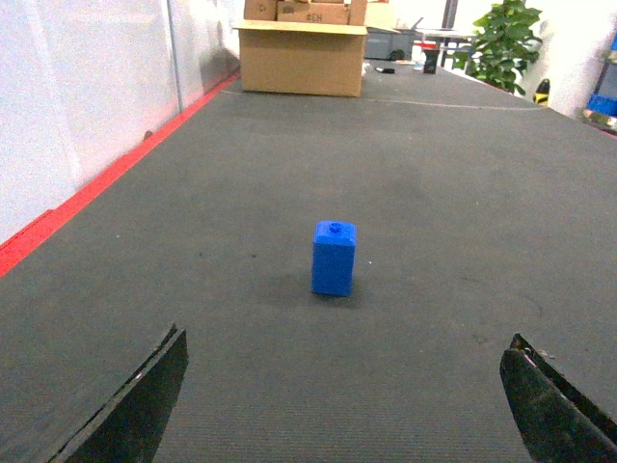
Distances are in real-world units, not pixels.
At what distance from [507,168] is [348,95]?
2.622 ft

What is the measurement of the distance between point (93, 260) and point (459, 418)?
0.450m

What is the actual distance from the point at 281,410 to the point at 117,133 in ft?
2.372

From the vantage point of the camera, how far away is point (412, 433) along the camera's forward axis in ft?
1.019

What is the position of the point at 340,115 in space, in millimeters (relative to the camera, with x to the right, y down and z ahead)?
(75, -394, 1228)

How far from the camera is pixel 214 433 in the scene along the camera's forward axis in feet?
0.997

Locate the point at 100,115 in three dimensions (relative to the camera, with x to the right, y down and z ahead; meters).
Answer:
(-0.416, -0.241, 0.747)

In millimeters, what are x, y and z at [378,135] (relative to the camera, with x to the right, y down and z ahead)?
(164, -280, 1043)

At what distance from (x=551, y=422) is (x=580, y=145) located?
122.2 cm

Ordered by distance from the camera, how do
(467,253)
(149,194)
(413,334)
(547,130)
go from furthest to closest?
1. (547,130)
2. (149,194)
3. (467,253)
4. (413,334)

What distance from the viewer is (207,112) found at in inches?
46.85

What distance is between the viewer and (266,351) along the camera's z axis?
0.375 meters

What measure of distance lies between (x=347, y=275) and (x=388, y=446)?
0.181 m

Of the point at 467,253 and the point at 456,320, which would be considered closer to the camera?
the point at 456,320

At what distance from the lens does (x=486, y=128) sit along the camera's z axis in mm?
1177

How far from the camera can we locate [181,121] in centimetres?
108.9

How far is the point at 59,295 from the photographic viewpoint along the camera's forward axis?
1.411 feet

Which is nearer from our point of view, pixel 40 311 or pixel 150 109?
pixel 40 311

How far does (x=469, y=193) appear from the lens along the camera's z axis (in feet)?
2.406

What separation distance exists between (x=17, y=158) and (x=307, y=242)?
41.7cm

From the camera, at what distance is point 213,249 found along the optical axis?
1.719 ft

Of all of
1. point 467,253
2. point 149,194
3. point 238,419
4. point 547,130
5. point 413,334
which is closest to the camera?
point 238,419
